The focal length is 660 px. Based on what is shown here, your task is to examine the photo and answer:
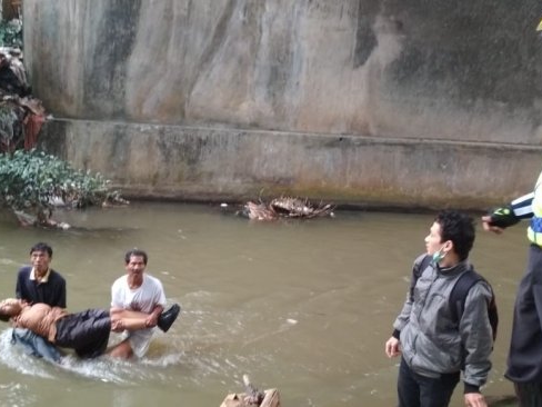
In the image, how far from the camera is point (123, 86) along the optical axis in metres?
10.4

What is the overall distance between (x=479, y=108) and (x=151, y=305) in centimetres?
778

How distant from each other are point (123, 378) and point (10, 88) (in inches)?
286

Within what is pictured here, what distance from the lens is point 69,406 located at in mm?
4407

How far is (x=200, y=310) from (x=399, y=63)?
244 inches

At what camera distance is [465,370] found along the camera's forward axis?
310 cm

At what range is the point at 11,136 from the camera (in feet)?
33.0

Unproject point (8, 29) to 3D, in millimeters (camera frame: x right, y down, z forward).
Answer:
(-3938, -2607, 9941)

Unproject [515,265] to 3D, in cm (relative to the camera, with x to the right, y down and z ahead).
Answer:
(307, 77, 821)

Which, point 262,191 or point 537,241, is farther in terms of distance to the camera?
point 262,191

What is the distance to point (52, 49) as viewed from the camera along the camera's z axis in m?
10.4

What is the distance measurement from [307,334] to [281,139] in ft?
17.4

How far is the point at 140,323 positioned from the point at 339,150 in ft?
21.3

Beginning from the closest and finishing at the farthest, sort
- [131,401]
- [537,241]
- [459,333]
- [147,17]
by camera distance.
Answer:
[537,241]
[459,333]
[131,401]
[147,17]

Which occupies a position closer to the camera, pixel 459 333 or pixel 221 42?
pixel 459 333

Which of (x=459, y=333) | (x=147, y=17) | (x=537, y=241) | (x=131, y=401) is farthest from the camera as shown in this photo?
(x=147, y=17)

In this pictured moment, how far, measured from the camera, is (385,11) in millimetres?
10576

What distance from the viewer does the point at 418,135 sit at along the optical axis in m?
11.0

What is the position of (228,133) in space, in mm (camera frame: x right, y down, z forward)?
(-690, -1122, 10659)

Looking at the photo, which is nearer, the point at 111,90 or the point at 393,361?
the point at 393,361

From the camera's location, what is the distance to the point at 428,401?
3.32 m

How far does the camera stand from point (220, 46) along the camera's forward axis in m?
10.5

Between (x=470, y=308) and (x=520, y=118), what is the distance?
29.2 feet
